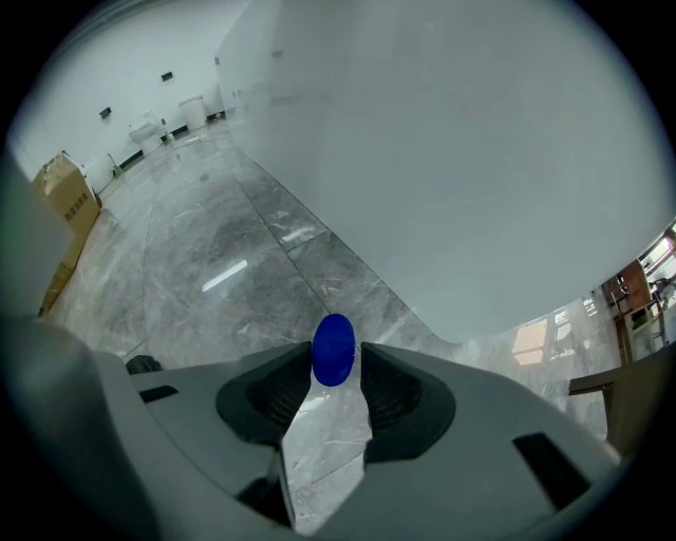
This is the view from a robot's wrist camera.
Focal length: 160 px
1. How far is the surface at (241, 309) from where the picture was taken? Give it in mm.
Around 286 millimetres.
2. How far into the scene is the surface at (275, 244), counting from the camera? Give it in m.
About 0.367 metres.
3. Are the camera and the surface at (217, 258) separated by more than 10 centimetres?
Yes.
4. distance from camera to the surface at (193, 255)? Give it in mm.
Close to 331 millimetres.
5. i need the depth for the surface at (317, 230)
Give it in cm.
Around 39.5 centimetres.
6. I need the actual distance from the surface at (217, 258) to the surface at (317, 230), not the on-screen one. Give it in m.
Approximately 0.261 metres.
